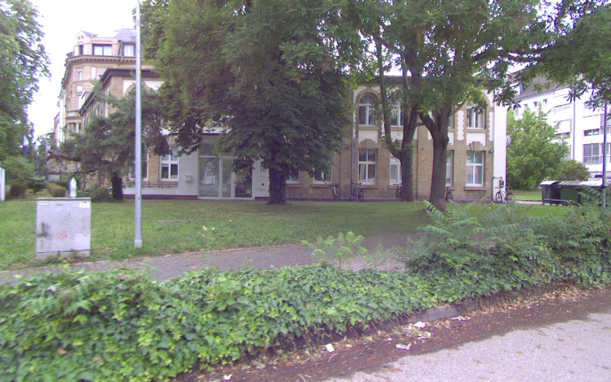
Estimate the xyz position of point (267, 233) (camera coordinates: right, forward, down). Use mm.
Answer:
(-812, 8802, 869)

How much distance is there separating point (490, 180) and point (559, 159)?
25.2 m

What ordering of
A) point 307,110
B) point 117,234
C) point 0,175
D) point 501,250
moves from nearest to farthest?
point 501,250 → point 117,234 → point 307,110 → point 0,175

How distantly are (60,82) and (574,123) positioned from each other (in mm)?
73029

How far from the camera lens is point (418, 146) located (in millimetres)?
27286

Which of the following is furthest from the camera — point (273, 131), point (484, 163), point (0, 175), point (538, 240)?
point (484, 163)

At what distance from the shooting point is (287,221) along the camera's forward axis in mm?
10811

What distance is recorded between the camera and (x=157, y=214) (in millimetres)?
12755

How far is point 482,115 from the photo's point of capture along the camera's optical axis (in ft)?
91.5

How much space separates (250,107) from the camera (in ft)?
41.8

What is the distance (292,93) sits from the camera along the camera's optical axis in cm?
1252

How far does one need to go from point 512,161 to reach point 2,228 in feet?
134

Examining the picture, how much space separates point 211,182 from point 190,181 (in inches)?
87.3

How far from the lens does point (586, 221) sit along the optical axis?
259 inches

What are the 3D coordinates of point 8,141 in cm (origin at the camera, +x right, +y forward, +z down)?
(-3878, 5097, -620)

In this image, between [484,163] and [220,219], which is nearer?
[220,219]

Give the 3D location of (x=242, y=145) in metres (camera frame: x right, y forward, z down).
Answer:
(-2.01, 12.87, -1.38)

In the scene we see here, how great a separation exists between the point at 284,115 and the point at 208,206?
5.37 meters

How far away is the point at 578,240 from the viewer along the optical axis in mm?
6533

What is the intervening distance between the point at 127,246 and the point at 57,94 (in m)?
81.6

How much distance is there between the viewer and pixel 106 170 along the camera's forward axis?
60.2ft

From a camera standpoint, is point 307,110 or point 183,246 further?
point 307,110

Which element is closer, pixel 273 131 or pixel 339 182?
pixel 273 131
